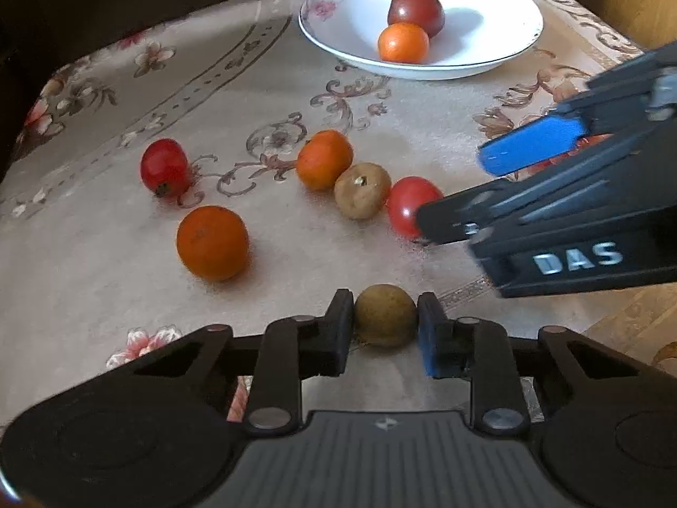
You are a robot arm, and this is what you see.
### Jaw opening for the brown fruit near (362,190)?
about 2.9 centimeters

### In the actual world, the orange fruit near (211,240) is how far from the brown fruit near (362,190)?
about 7.4 centimeters

### Of the dark red round fruit near (413,4) and the brown fruit near (362,190), which sits deeper in the scene?
the dark red round fruit

